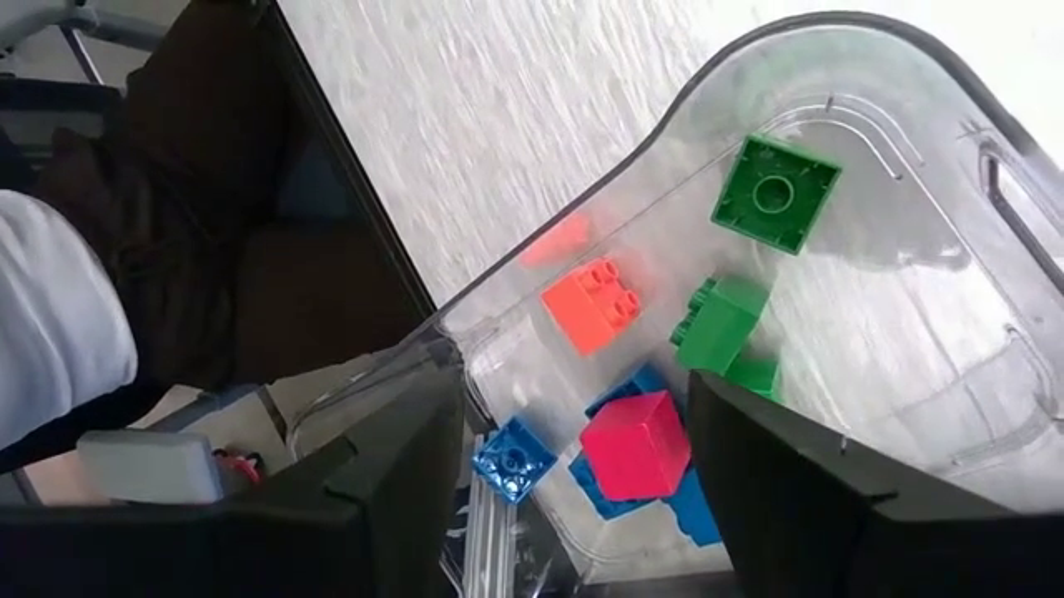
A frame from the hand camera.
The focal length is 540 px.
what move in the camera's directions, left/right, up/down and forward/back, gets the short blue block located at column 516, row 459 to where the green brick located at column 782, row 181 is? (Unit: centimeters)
right 9.4, up 12.4, back 9.7
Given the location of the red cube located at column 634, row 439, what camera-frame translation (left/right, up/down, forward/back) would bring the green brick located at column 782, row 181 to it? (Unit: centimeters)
left 4.8, down 9.2, forward 1.5
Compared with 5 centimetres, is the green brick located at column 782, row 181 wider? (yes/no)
No
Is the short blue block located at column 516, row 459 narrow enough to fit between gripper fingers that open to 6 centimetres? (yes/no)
Yes
